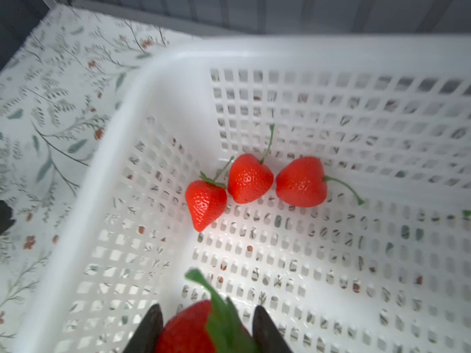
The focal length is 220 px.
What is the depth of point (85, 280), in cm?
13.3
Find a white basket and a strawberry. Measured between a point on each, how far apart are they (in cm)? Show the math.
White basket: at (395, 289), depth: about 16.7 cm
Strawberry: at (300, 181), depth: about 17.3 cm
Difference in the image plane: about 10.3 cm
Depth difference = 17.3 - 16.7 = 0.6 cm
Straight-line distance = sqrt(difference in the image plane^2 + depth difference^2) = sqrt(10.3^2 + 0.6^2) = 10.3 cm
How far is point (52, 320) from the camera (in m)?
0.121
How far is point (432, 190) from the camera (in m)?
0.169
